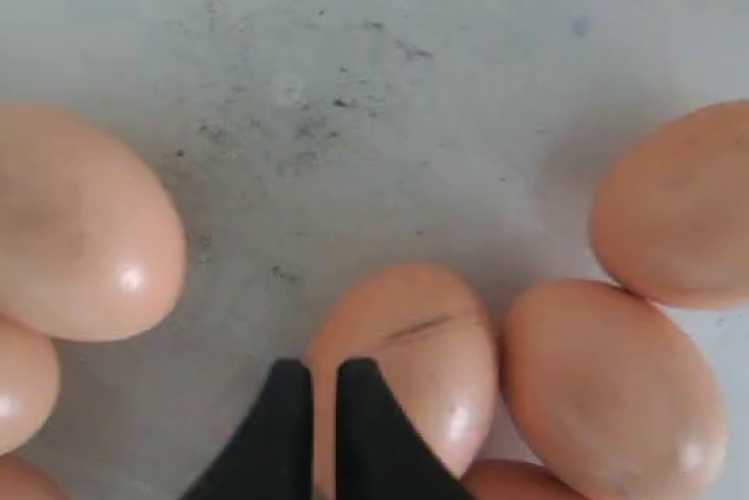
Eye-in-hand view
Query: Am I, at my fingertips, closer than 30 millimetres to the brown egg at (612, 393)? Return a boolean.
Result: False
